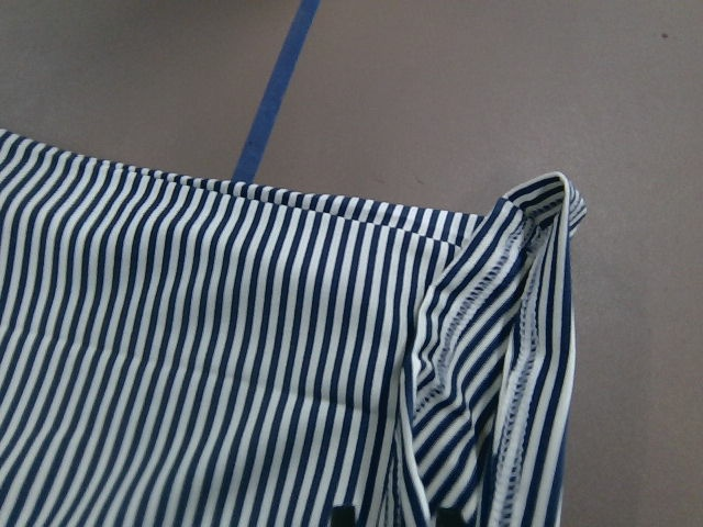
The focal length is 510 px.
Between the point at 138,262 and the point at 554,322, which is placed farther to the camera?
the point at 138,262

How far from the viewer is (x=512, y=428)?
16.8 centimetres

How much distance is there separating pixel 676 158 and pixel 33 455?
11.44 inches

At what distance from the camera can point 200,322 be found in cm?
19.8

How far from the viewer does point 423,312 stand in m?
0.190

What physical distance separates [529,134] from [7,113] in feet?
0.827

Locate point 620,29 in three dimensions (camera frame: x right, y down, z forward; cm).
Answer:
(14.0, -12.2, 26.5)

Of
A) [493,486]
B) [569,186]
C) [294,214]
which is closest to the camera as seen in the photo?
[493,486]

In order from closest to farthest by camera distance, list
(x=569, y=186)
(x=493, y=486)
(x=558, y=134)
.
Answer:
(x=493, y=486), (x=569, y=186), (x=558, y=134)

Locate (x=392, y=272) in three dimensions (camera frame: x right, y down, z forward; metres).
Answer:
(0.016, 0.004, 0.203)

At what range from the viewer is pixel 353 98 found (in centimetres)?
24.8

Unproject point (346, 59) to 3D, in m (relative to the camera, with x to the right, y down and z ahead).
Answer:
(-0.003, -0.103, 0.258)

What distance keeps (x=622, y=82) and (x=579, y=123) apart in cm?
3.6

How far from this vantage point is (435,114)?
24.4cm

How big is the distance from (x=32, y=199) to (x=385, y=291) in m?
0.153

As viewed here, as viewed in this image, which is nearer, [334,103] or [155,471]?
[155,471]

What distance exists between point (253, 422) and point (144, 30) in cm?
21.3

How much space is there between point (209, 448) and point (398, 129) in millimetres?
160

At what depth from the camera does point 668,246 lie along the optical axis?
215 millimetres

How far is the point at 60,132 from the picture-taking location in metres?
0.241

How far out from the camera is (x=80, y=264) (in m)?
0.204

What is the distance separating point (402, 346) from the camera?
18.9 centimetres
